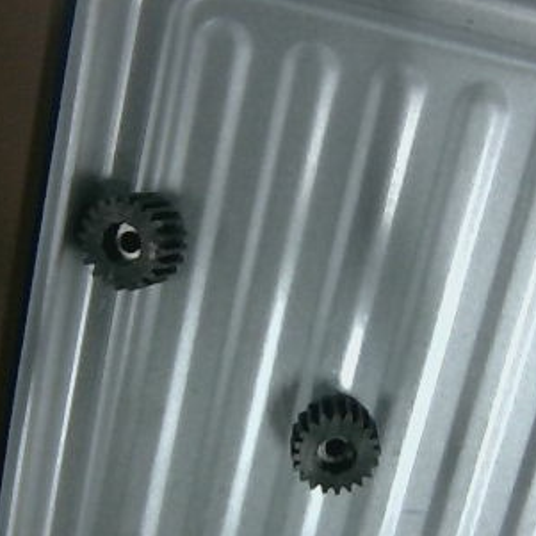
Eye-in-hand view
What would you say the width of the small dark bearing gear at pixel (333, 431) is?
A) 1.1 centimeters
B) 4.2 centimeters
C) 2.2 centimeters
C
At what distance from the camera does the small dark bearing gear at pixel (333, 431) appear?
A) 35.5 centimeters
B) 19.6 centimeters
B
